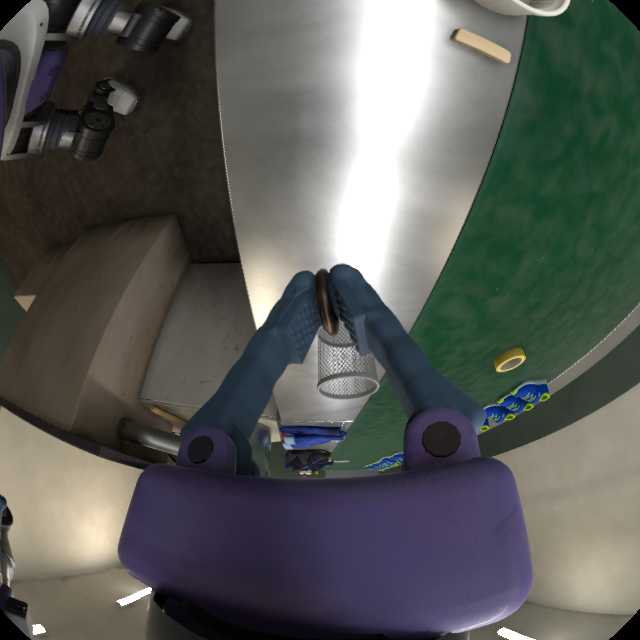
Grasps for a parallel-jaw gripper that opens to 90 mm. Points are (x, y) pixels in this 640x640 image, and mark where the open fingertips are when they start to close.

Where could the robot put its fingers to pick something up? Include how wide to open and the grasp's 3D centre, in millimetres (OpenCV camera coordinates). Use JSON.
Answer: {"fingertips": [[475, 63], [481, 29]], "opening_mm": 35, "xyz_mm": [122, -211, 90]}

